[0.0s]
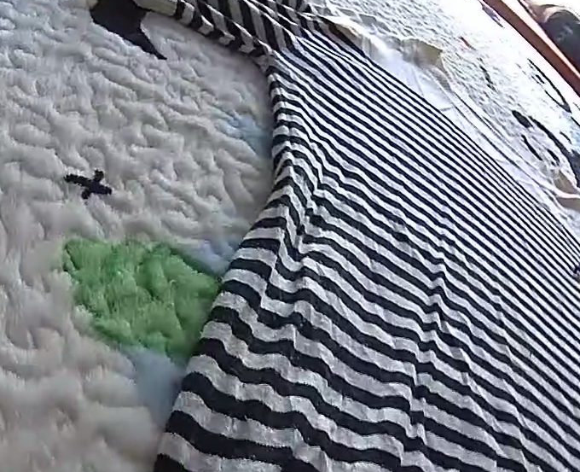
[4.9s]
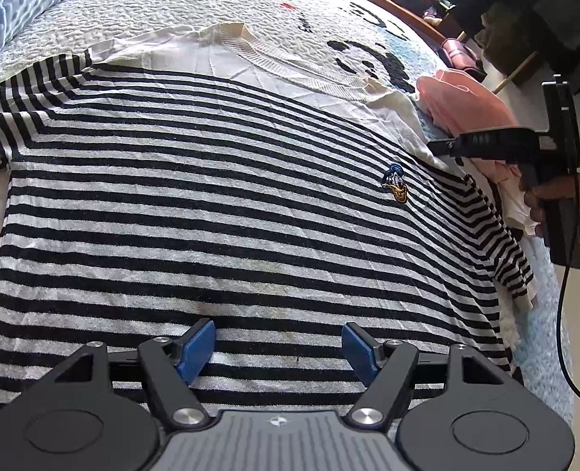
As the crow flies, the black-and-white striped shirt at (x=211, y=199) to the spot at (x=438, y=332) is 8in.
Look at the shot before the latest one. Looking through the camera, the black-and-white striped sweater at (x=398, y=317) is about 12in away.
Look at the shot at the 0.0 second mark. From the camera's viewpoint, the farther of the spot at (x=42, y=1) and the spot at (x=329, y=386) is the spot at (x=42, y=1).
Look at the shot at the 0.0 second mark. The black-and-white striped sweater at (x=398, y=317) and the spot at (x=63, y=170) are 6in apart.
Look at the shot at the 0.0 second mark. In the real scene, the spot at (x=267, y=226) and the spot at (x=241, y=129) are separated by 3in, point to point.
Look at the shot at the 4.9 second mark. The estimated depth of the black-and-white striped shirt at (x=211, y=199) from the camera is 8in.
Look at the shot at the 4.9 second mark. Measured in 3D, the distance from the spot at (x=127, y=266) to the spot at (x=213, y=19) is 15in.
